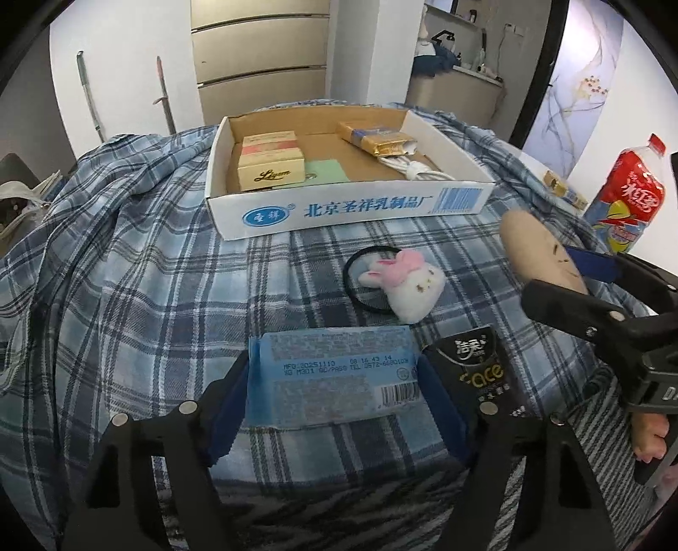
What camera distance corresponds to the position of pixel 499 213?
0.771ft

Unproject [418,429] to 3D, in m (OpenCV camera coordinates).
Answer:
(0.042, 0.076, 0.118)

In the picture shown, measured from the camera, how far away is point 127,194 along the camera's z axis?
0.18m

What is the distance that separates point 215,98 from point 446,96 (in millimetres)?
1228

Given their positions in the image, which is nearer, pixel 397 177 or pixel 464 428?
pixel 464 428

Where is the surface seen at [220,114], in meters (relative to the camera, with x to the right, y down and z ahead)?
(-0.477, -0.690, 0.803)

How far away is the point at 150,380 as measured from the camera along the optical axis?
115mm

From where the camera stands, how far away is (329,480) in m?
0.10

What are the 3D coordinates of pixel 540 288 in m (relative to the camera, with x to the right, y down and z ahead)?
(0.089, 0.001, 0.089)

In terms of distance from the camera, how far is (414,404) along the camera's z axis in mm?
107

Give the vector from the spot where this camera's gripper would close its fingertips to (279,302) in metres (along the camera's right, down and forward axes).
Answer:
(-0.035, -0.025, 0.022)

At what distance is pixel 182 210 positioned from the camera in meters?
0.20

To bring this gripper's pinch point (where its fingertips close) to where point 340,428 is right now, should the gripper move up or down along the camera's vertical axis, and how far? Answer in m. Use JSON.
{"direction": "down", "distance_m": 0.037}

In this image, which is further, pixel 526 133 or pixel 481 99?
pixel 526 133

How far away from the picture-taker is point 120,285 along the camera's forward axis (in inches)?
5.09

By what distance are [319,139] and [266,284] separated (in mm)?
217

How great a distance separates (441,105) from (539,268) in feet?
5.22

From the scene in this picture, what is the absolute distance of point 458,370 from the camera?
117 millimetres

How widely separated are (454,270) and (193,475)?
19.5cm

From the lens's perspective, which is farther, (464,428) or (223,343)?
(223,343)

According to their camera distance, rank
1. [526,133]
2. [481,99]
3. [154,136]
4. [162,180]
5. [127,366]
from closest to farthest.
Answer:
1. [127,366]
2. [162,180]
3. [154,136]
4. [481,99]
5. [526,133]

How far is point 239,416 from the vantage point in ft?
0.27

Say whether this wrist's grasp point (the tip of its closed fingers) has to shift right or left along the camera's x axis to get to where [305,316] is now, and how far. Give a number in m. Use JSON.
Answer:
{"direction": "left", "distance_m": 0.019}

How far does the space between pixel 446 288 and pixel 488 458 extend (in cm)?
13.6

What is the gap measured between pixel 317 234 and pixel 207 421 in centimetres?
15.2

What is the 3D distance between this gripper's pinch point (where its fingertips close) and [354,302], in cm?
3.9

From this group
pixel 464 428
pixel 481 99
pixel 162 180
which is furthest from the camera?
pixel 481 99
